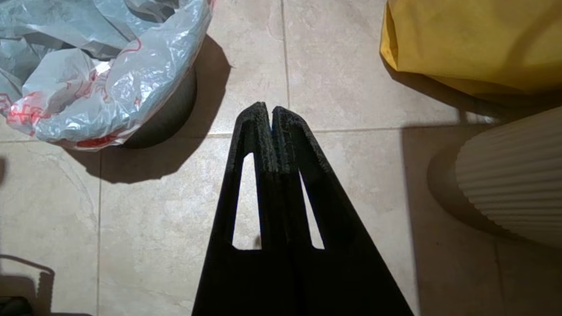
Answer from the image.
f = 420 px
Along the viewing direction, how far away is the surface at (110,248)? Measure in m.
0.630 metres
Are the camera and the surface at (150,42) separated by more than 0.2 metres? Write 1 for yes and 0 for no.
1
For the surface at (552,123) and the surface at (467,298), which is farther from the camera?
the surface at (467,298)
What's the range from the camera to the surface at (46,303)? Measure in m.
0.609 metres
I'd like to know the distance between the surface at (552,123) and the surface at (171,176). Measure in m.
0.500 metres
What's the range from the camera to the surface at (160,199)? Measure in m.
0.647 metres
